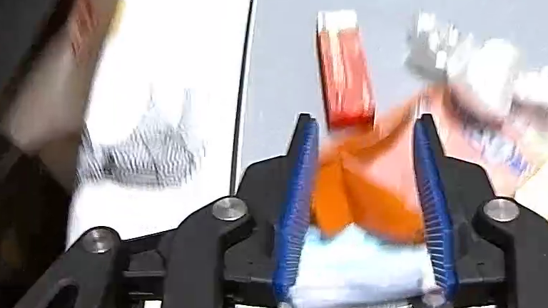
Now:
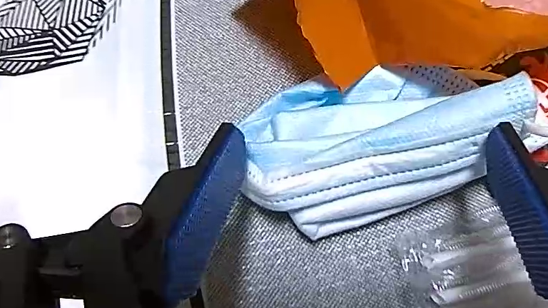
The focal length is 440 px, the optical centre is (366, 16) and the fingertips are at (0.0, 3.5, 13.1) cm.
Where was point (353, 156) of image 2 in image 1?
[331, 273]
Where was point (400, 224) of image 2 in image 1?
out of view
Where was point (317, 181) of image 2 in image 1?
[308, 283]
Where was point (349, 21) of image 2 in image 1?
[339, 202]
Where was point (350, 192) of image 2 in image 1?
[326, 292]
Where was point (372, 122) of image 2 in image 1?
[343, 259]
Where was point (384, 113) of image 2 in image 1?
[350, 256]
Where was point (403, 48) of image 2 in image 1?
[364, 225]
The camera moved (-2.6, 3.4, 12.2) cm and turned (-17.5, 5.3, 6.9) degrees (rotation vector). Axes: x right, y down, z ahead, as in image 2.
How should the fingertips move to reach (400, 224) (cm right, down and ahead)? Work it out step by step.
Match in image 1: out of view, so can't triangulate
Depth ≈ 13.5 cm
Right of the camera ≈ 1.1 cm
Down from the camera ≈ 7.0 cm
Offset = (right, down, depth) − fingertips = (1.1, 7.0, 13.5) − (0.0, 3.5, 13.1) = (1.1, 3.5, 0.4) cm
Between the fingers? no
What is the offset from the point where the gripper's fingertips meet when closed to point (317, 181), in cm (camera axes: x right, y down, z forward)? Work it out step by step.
Match in image 1: (308, 283)
Lens distortion: too large to triangulate
Depth ≈ 12.1 cm
Right of the camera ≈ -1.4 cm
Down from the camera ≈ 4.8 cm
Offset = (right, down, depth) − fingertips = (-1.4, 4.8, 12.1) − (0.0, 3.5, 13.1) = (-1.4, 1.3, -1.0) cm
Between the fingers? maybe
